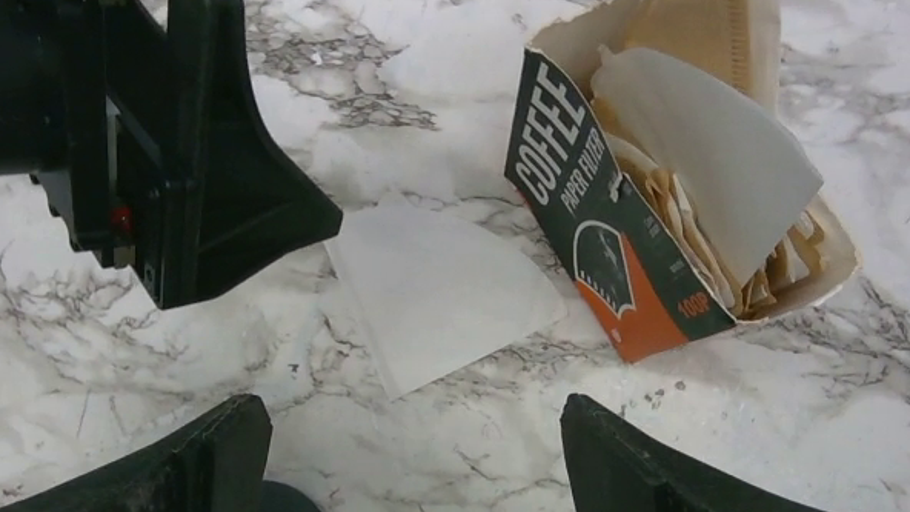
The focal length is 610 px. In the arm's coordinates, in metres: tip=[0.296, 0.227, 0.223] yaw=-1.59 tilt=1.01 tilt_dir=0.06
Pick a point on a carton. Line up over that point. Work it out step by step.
Carton: at (654, 305)
Where the gripper would land: (468, 412)
Offset right in the image: about 0.087 m
Offset up in the image: about 0.045 m
Image right, in the arm's axes = (cos(yaw), sin(yaw)) = (cos(-1.59), sin(-1.59)) = (-0.019, -1.000)
Image up, in the arm's axes = (-sin(yaw), cos(yaw)) = (1.000, -0.019)
Move = offset right * image right + offset up * image up = 0.087 * (-0.019, -1.000) + 0.045 * (1.000, -0.019) = (0.043, -0.088) m
Goal = tip + move = (0.296, 0.227) + (0.043, -0.088) = (0.339, 0.139) m
Distance to move = sqrt(0.043^2 + (-0.088)^2) = 0.098 m
Already lined up (within 0.02 m)? 0.098 >= 0.02, so no
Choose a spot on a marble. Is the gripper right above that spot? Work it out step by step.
Marble: at (385, 62)
Where the gripper would land: (468, 412)
Offset right in the image: about -0.047 m
Offset up in the image: about 0.217 m
Image right, in the arm's axes = (cos(yaw), sin(yaw)) = (cos(-1.59), sin(-1.59)) = (-0.019, -1.000)
Image up, in the arm's axes = (-sin(yaw), cos(yaw)) = (1.000, -0.019)
Move = offset right * image right + offset up * image up = -0.047 * (-0.019, -1.000) + 0.217 * (1.000, -0.019) = (0.218, 0.043) m
Goal = tip + move = (0.296, 0.227) + (0.218, 0.043) = (0.514, 0.270) m
Distance to move = sqrt(0.218^2 + 0.043^2) = 0.222 m
Lined up (within 0.02 m)? 0.222 >= 0.02, so no
